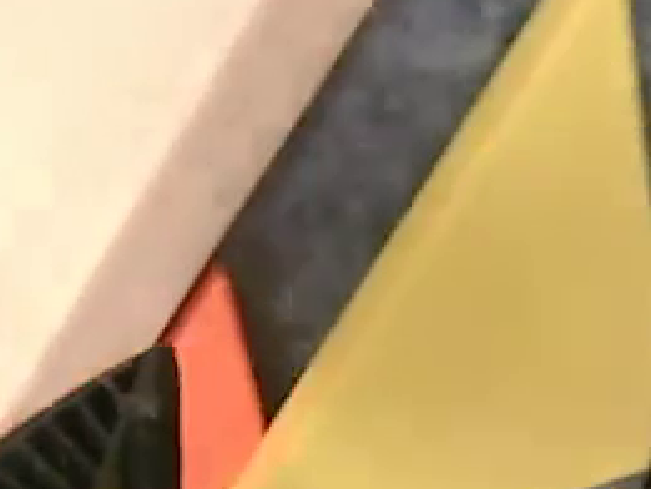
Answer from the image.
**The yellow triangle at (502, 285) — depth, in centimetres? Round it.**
15 centimetres

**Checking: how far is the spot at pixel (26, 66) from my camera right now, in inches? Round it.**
5 inches

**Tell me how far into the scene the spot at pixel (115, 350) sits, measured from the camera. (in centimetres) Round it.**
14 centimetres

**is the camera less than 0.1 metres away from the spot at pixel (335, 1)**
no

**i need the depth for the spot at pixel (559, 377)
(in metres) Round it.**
0.15 metres

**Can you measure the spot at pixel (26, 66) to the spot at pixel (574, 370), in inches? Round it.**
3 inches

